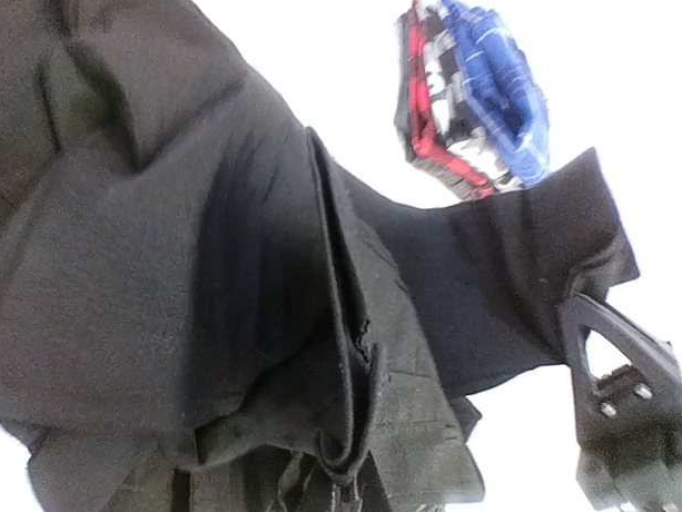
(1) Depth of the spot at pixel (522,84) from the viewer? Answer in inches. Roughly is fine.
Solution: 12 inches
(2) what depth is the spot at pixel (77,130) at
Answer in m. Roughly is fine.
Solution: 0.11 meters
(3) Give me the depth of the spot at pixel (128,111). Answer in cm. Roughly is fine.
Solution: 11 centimeters
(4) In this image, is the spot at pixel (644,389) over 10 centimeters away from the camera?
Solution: Yes
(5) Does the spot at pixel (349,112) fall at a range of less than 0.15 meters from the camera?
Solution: No
